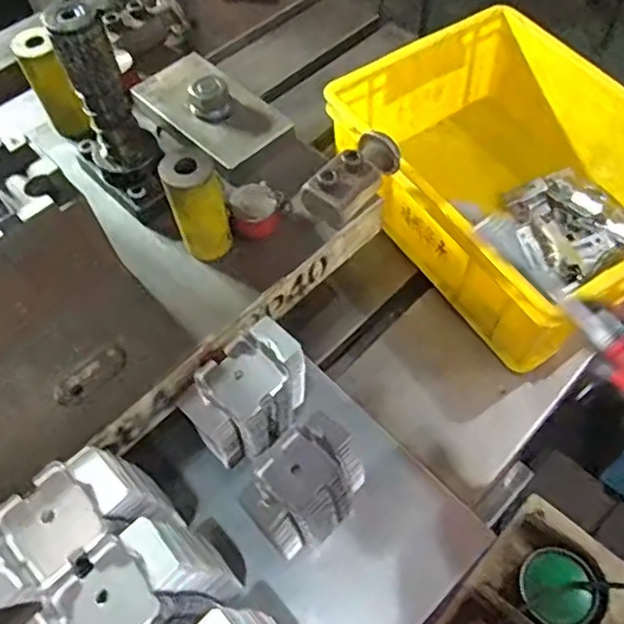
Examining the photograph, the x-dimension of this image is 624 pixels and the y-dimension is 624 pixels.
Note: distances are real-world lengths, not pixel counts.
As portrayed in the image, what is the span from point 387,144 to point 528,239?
0.568ft

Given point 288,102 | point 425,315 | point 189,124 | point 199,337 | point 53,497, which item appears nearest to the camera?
point 53,497

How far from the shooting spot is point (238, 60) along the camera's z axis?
0.95m

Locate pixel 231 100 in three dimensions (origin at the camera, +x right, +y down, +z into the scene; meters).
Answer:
(-0.078, -0.205, 0.599)

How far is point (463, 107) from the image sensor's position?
2.585 feet

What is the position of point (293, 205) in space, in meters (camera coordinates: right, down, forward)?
(-0.017, -0.096, 0.559)

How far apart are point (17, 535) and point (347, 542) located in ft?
0.86

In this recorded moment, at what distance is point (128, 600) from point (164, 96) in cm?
43.8

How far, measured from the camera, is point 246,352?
0.48 metres

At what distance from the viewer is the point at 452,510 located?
550 mm

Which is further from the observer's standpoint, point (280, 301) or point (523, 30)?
point (523, 30)

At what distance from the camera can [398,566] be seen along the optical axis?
0.54 metres

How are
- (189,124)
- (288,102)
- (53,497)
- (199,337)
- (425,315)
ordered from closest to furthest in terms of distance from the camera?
1. (53,497)
2. (199,337)
3. (189,124)
4. (425,315)
5. (288,102)

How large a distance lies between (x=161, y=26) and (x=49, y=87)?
0.16 m

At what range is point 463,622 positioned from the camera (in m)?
0.62

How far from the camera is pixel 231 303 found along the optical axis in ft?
1.67

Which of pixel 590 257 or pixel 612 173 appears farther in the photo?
pixel 612 173

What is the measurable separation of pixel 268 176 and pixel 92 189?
0.527ft

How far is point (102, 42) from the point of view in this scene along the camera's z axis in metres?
0.46

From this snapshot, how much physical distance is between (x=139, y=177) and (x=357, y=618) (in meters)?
0.40

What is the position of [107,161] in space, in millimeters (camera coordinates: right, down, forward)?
(-175, -130, 542)

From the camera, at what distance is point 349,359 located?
0.68 m
